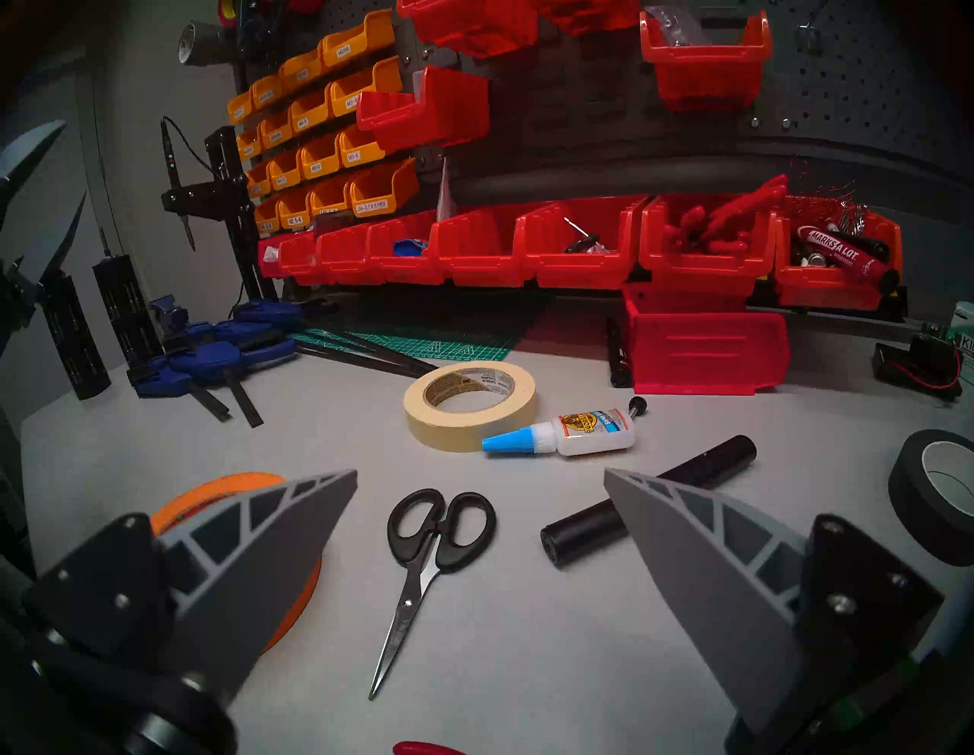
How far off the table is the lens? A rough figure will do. ~7 inches
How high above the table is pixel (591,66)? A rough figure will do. ~12 inches
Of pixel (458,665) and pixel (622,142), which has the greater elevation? pixel (622,142)
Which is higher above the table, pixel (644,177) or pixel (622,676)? pixel (644,177)
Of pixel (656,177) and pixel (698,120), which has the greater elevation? pixel (698,120)
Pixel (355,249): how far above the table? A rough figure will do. ~5 inches
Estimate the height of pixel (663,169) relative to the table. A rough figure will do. ~7 inches
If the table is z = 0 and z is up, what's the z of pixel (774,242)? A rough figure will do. ~5 inches
